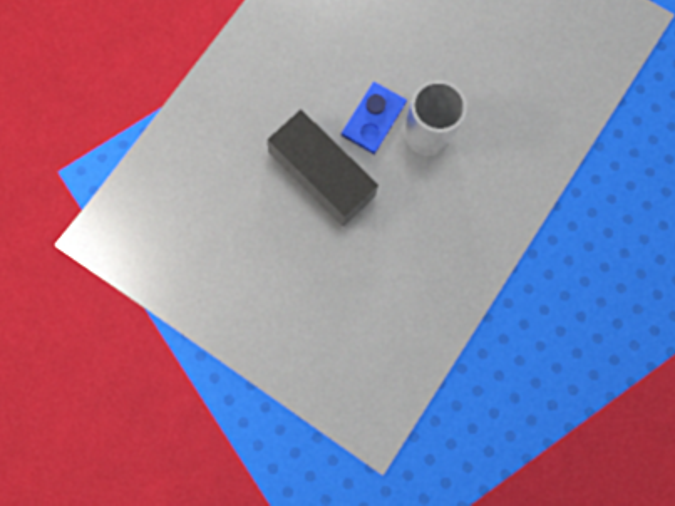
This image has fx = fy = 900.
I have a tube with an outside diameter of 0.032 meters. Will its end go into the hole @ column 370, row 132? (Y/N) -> N
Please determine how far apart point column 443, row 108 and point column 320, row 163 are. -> 0.159 meters
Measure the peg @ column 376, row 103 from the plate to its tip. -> 0.008 meters
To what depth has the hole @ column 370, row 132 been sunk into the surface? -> 0.006 meters
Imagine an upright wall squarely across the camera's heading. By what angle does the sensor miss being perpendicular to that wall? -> 13°
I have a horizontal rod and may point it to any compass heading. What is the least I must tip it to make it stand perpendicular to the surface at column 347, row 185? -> 90°
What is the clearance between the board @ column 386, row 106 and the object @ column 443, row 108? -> 0.012 meters
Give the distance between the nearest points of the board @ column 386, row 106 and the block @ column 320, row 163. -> 0.023 meters
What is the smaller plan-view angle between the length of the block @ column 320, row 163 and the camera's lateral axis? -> 46°
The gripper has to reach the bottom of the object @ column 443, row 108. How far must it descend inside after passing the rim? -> 0.083 meters
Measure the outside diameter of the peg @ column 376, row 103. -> 0.023 meters
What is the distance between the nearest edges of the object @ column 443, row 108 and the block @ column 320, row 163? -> 0.069 meters
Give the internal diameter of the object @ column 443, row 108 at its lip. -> 0.052 meters
